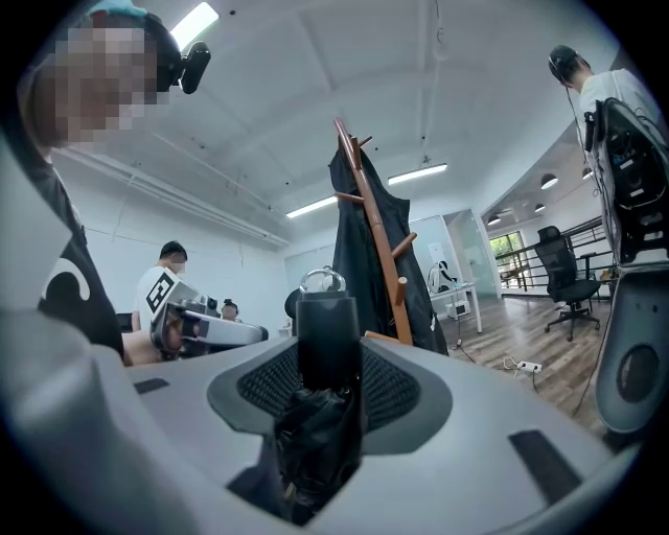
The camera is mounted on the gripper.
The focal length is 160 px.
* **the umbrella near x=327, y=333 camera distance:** 9.1 cm
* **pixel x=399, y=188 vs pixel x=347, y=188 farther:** Pixel x=399, y=188
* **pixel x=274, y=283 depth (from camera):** 404.8 cm
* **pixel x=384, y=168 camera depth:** 324.0 cm
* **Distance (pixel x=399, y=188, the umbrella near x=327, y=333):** 437.0 cm
